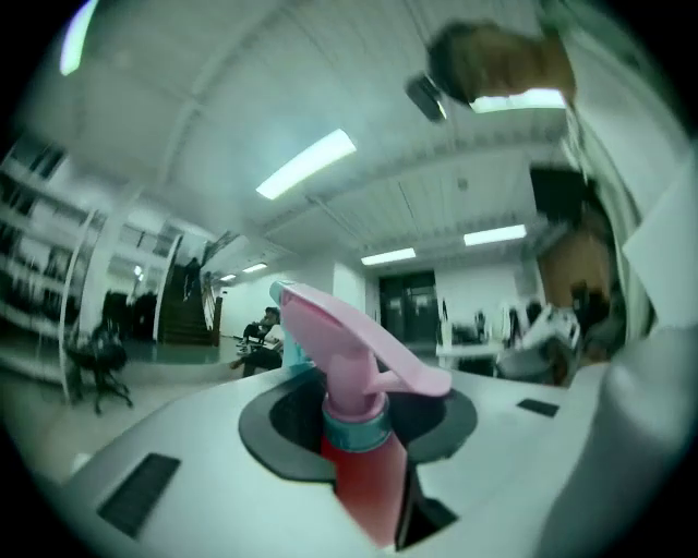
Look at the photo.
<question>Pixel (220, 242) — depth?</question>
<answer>Roughly 4.48 m from the viewpoint.</answer>
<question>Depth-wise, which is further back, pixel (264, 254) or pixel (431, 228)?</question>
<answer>Looks like pixel (264, 254).</answer>
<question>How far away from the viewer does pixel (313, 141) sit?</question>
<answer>I'd say 1.49 m.</answer>
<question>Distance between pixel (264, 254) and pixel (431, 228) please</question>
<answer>Best guess: 4.09 m.</answer>
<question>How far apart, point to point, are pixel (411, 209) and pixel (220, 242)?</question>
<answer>roughly 5.56 m</answer>
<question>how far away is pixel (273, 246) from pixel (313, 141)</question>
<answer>About 2.49 m, straight-line.</answer>
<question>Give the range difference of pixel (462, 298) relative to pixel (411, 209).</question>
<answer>Pixel (462, 298) sits 1.44 m further back.</answer>
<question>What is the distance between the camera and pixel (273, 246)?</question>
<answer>The depth is 3.44 m.</answer>
